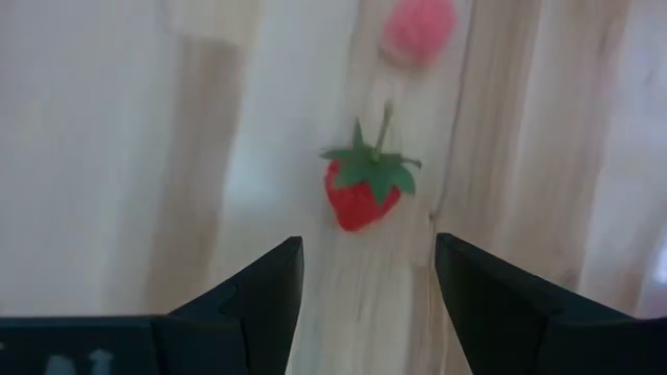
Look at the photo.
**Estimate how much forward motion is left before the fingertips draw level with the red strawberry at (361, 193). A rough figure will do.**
Approximately 4 cm.

